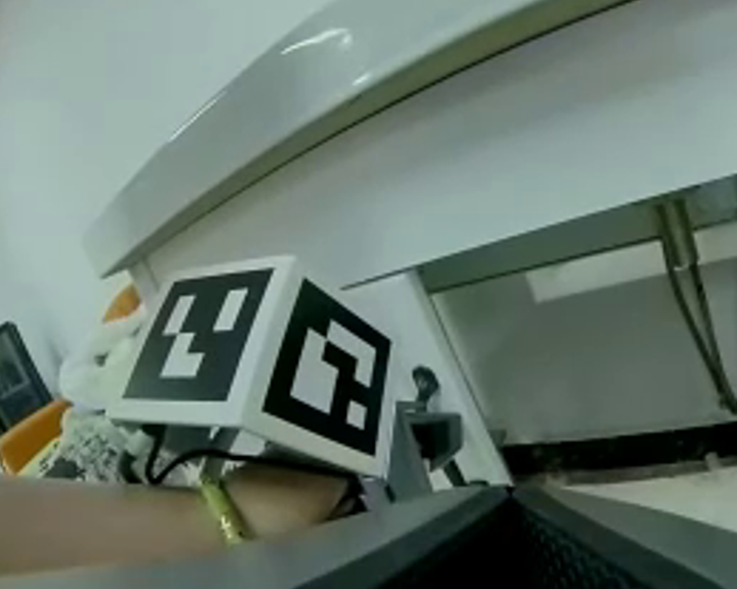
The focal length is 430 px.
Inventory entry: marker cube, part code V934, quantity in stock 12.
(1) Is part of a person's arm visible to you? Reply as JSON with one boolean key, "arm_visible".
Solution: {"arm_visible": true}
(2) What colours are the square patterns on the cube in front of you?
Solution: Black and white
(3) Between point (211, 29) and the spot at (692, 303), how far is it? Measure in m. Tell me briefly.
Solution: It's about 1.14 meters.
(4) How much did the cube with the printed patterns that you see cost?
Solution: Can't tell from the photo
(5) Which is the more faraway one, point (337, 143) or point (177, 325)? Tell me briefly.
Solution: Point (337, 143).
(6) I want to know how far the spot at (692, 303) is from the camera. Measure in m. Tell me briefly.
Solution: I'd estimate 0.51 meters.
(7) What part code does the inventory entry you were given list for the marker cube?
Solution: The part code listed for the marker cube is V934.
